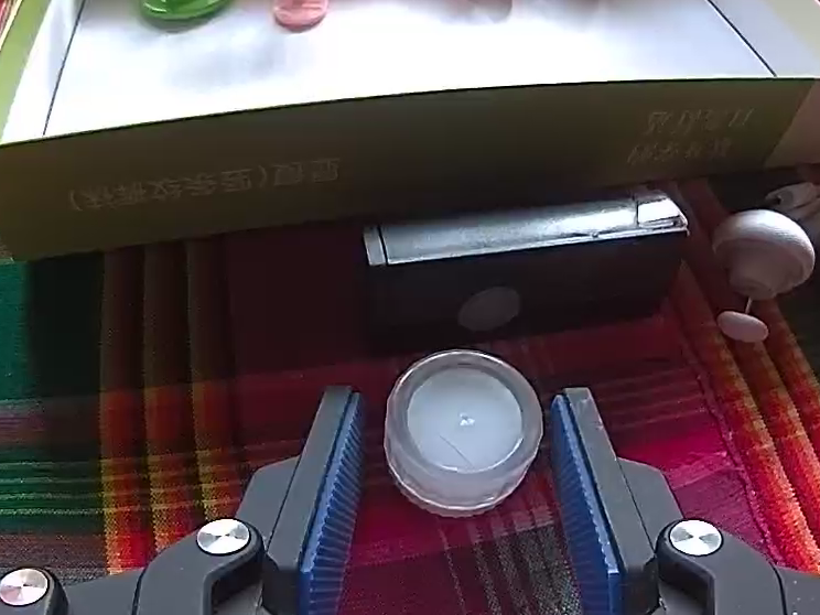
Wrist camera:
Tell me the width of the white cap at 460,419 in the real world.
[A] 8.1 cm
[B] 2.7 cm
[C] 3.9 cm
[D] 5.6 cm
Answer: B
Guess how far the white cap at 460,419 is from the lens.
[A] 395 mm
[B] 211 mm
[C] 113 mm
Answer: C
